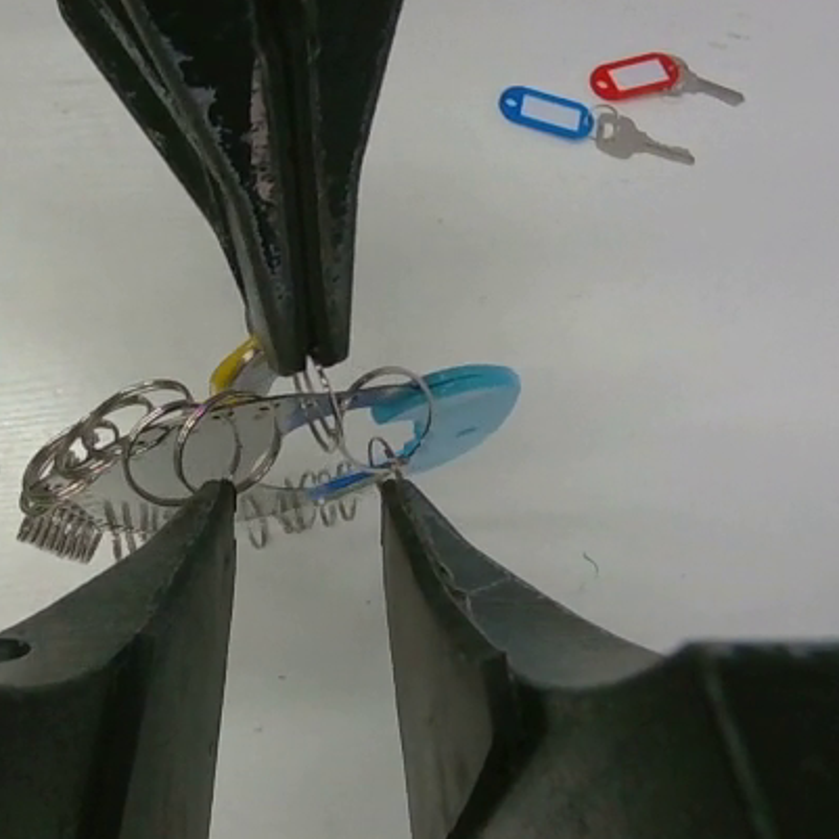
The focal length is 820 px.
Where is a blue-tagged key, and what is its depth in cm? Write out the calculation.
Pixel: (555, 116)
Edges: (501, 100), (594, 126)
Size in the image = sqrt((594 - 501)^2 + (126 - 100)^2) = 97 px
Actual size: about 4.8 cm
Depth = focal length * actual size / size in the image = 820 * 4.8 / 97 = 40.6 cm
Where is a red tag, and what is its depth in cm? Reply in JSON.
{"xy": [647, 74], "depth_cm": 42.1}
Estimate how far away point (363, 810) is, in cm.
29.9
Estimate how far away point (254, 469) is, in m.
0.156
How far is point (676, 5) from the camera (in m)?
0.443
